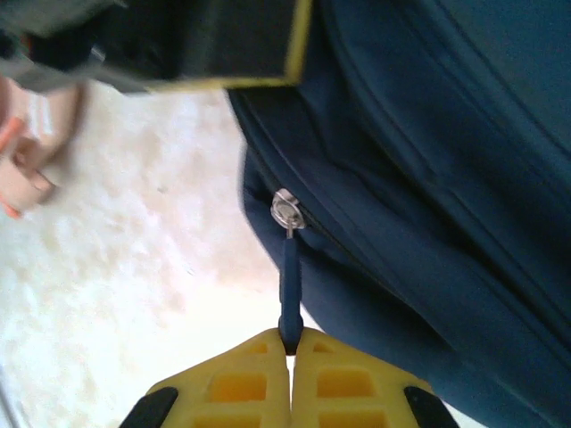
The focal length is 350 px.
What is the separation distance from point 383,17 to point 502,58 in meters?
0.052

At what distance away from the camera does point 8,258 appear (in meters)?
0.281

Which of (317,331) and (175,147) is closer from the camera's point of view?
(317,331)

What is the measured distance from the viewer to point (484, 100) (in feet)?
0.433

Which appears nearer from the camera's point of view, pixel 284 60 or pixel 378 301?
pixel 284 60

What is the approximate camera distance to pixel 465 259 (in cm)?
13.3

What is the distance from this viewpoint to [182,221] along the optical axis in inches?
8.79

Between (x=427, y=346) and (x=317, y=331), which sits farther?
(x=427, y=346)

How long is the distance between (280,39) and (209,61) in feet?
0.097

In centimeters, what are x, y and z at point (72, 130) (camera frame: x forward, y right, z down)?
(26.9, -16.5, -6.8)

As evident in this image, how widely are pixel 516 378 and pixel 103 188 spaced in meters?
0.261

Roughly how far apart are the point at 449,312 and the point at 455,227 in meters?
0.032

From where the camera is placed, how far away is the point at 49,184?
26.7 centimetres

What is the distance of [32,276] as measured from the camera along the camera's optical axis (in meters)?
0.268

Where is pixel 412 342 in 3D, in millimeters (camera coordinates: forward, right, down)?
(145, 53, 52)

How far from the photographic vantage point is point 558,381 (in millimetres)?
119

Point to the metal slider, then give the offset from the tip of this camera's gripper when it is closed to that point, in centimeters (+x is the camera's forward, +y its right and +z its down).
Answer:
(285,213), offset (5.8, -0.1, -3.7)

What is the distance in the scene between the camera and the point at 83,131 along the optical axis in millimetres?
265
